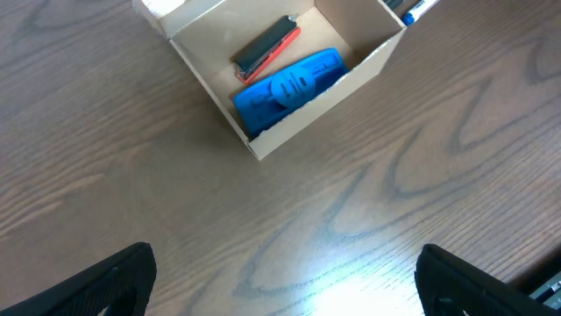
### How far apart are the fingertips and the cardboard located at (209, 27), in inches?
about 11.0 inches

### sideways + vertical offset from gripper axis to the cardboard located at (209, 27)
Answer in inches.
3.1 inches to the left / 2.5 inches up

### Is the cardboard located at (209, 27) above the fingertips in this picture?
yes

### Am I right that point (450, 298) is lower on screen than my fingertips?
yes

